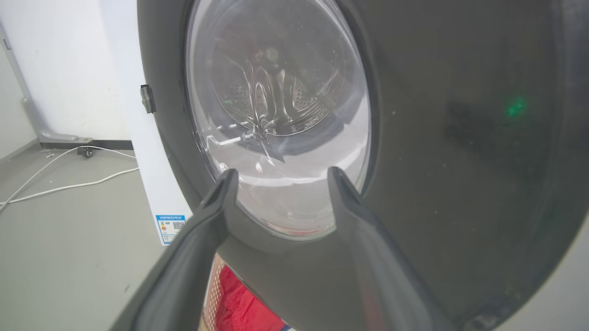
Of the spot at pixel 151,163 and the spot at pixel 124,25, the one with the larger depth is the spot at pixel 151,163.
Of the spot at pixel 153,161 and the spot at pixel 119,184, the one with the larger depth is the spot at pixel 119,184.
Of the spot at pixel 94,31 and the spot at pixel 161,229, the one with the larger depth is the spot at pixel 94,31.
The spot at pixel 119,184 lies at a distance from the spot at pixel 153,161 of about 54.7 centimeters.
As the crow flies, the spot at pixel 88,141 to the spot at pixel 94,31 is 47.7 centimeters.
